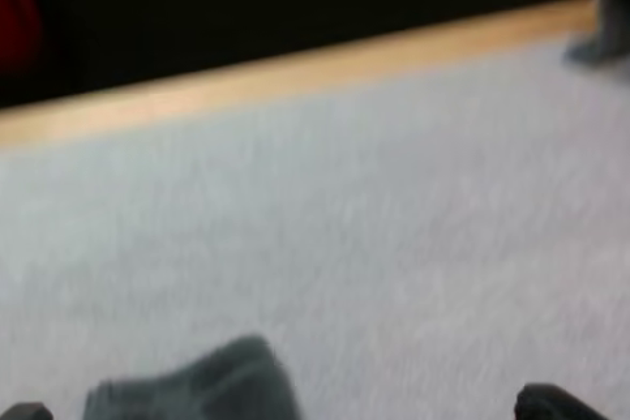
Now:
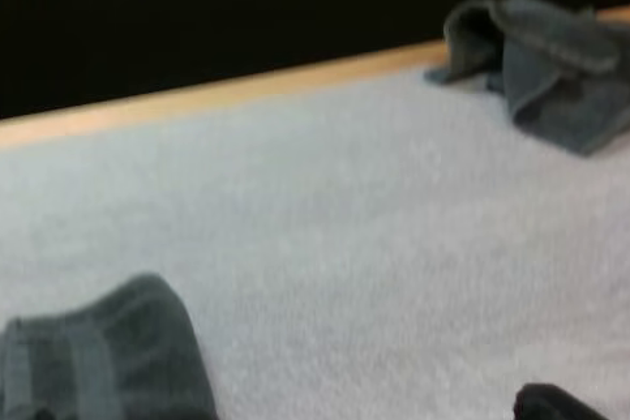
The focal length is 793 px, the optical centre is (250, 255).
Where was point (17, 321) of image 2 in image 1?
[109, 387]
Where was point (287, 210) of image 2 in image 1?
[402, 241]
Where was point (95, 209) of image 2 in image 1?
[187, 226]
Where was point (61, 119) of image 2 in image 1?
[147, 97]
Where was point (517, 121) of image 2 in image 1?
out of view
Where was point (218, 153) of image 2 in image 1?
[322, 155]
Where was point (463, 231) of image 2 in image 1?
[612, 285]
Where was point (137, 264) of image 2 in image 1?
[236, 308]
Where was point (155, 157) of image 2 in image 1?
[252, 157]
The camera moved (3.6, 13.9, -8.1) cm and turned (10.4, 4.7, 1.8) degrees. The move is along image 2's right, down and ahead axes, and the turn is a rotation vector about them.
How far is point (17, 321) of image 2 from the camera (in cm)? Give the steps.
Same point in image 1: (109, 387)
Lens distortion: small
Corrected for the turn = (109, 387) rotated by (-10.4, -4.7, -1.8) degrees = (39, 551)
Parallax in y = 551 - 321 = 230 px
Pixels from centre = 551 - 255 = 296 px
Depth = (focal length * move down - pixels from centre * move ahead) / parallax = (793 * 13.9 - 296 * (-8.1)) / 230 = (11022.7 - (-2397.6)) / 230 = 13420.3 / 230 = 58.3 cm
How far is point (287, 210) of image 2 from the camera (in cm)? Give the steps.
Same point in image 1: (402, 241)
Lens distortion: small
Corrected for the turn = (402, 241) rotated by (-10.4, -4.7, -1.8) degrees = (339, 382)
Parallax in y = 382 - 210 = 172 px
Pixels from centre = 382 - 255 = 127 px
Depth = (focal length * move down - pixels from centre * move ahead) / parallax = (793 * 13.9 - 127 * (-8.1)) / 172 = (11022.7 - (-1028.7)) / 172 = 12051.4 / 172 = 70.1 cm
